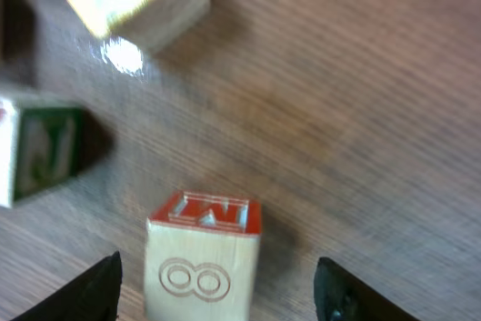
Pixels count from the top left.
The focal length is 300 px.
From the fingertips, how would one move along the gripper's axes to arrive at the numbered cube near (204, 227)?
left by 0.3 cm, up by 2.4 cm, back by 0.9 cm

